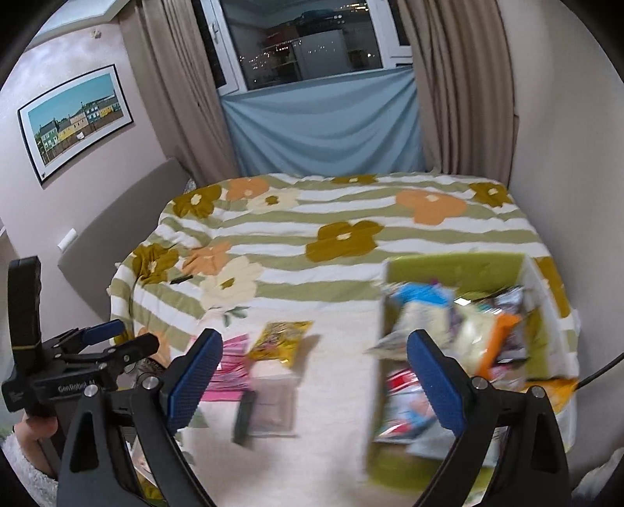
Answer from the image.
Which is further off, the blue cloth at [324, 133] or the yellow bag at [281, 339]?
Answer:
The blue cloth.
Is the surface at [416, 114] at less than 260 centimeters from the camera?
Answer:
Yep.
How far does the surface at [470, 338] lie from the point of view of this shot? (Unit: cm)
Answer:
22.1 centimeters.
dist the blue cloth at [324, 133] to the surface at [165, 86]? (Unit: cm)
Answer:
108.4 centimeters.
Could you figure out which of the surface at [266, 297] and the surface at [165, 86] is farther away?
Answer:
The surface at [165, 86].
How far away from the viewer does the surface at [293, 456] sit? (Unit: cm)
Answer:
26.2 centimeters.
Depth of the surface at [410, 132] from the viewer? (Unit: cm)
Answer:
118.6 centimeters.
